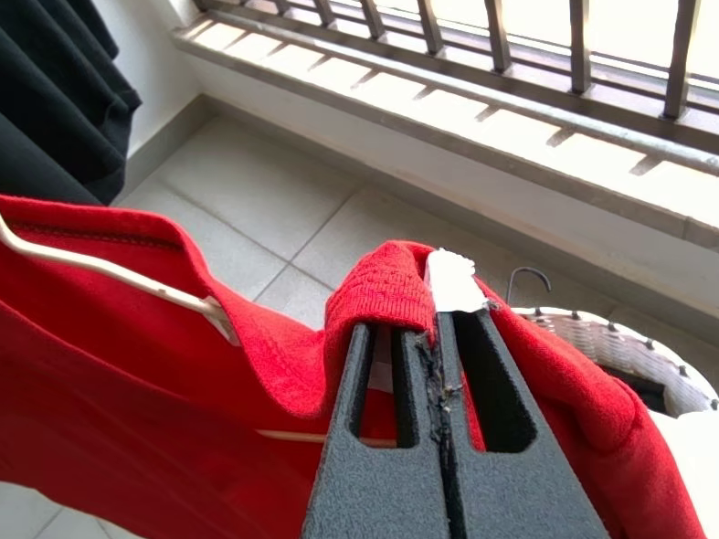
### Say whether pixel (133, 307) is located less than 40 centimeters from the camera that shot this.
yes

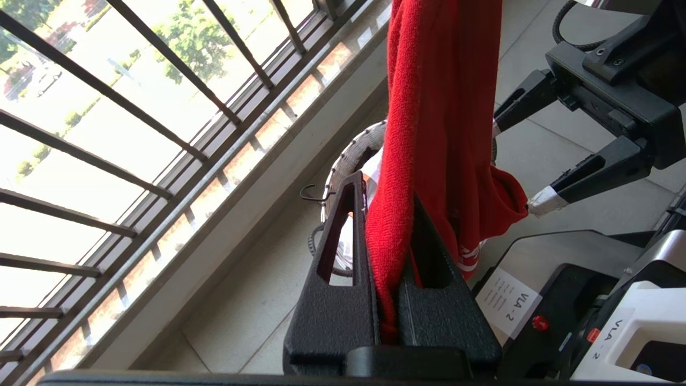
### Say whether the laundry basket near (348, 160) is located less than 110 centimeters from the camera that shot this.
yes

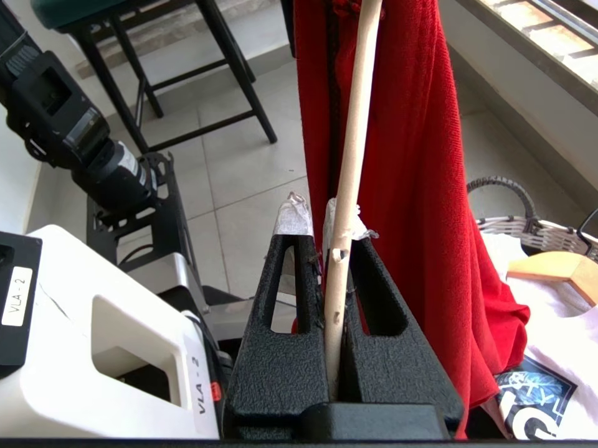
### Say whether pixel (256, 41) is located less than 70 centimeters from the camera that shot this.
no

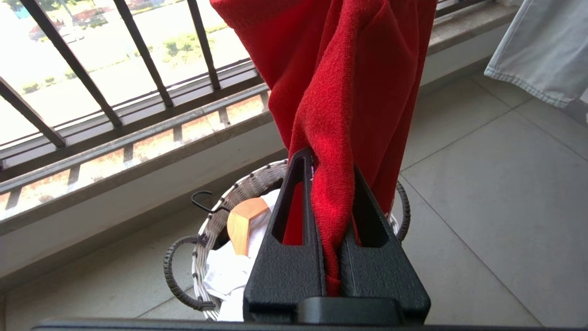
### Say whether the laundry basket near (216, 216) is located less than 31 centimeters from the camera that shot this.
no

